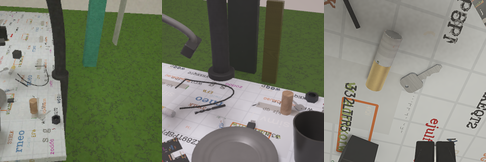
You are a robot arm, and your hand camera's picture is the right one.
The in-plane displacement between the gripper axis and the cube amounts to 0.097 m left and 0.123 m down.
To bring the tool in line with the key, nudge it left.
In the tool frame, the up-or-down offset from the tool line to the battery is 0.005 m up.
